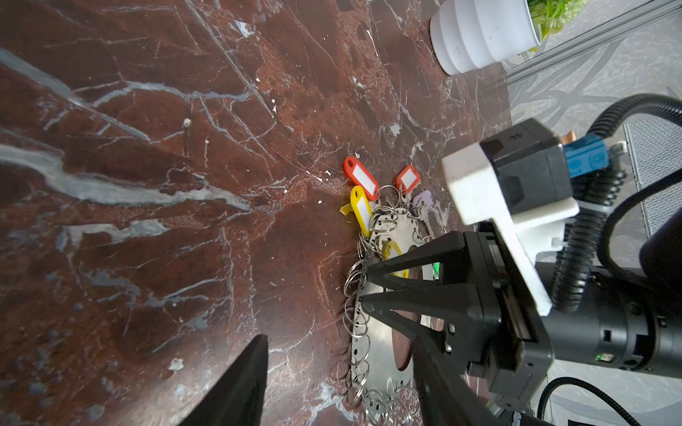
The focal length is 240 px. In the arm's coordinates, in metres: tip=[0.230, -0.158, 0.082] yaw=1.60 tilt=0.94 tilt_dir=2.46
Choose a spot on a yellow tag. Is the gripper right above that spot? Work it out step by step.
Yellow tag: pixel (358, 198)
Going straight down, the gripper lands at: (257, 319)
Offset right in the picture ≈ 0.078 m
Offset up in the picture ≈ 0.082 m
Picture right, in the arm's axes = (cos(yaw), sin(yaw)) = (cos(1.60), sin(1.60)) = (-0.029, 1.000)
Picture up, in the arm's axes = (-sin(yaw), cos(yaw)) = (-1.000, -0.029)
Move = offset right * picture right + offset up * picture up = 0.078 * (-0.029, 1.000) + 0.082 * (-1.000, -0.029) = (-0.084, 0.076) m
Goal = tip + move = (0.230, -0.158) + (-0.084, 0.076) = (0.146, -0.082) m
Distance to move = sqrt((-0.084)^2 + 0.076^2) = 0.113 m
Lined up (within 0.02 m)? 0.113 >= 0.02, so no
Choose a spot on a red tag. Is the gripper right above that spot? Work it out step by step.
Red tag: pixel (353, 167)
Going straight down, the gripper lands at: (257, 319)
Offset right in the picture ≈ 0.078 m
Offset up in the picture ≈ 0.110 m
Picture right, in the arm's axes = (cos(yaw), sin(yaw)) = (cos(1.60), sin(1.60)) = (-0.029, 1.000)
Picture up, in the arm's axes = (-sin(yaw), cos(yaw)) = (-1.000, -0.029)
Move = offset right * picture right + offset up * picture up = 0.078 * (-0.029, 1.000) + 0.110 * (-1.000, -0.029) = (-0.112, 0.075) m
Goal = tip + move = (0.230, -0.158) + (-0.112, 0.075) = (0.118, -0.083) m
Distance to move = sqrt((-0.112)^2 + 0.075^2) = 0.135 m
Lined up (within 0.02 m)? 0.135 >= 0.02, so no
